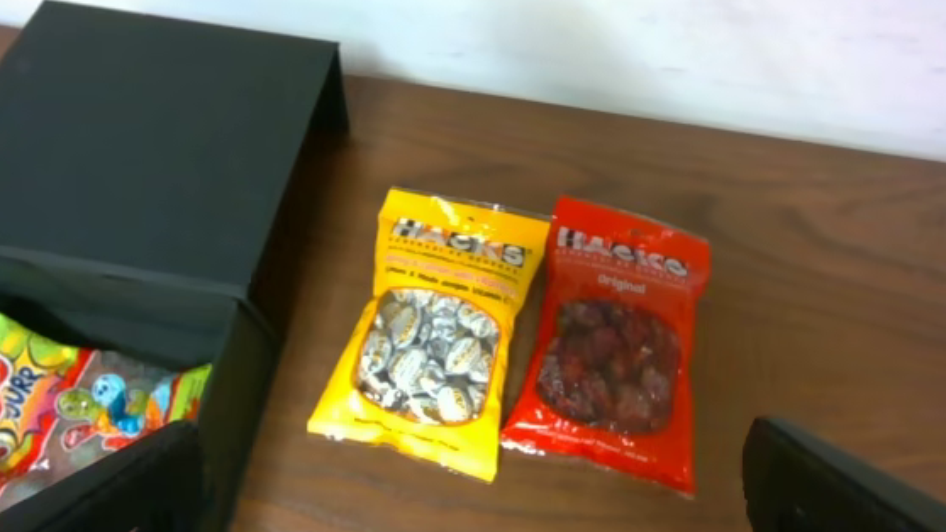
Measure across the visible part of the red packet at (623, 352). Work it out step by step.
Physical size ≈ 16.4 cm
Endpoints: (598, 462), (655, 221)
Size in pixels = √((655 − 598)² + (462 − 221)²) = 248 px
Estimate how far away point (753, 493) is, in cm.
9.3
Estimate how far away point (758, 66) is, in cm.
41.8
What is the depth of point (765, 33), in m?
0.394
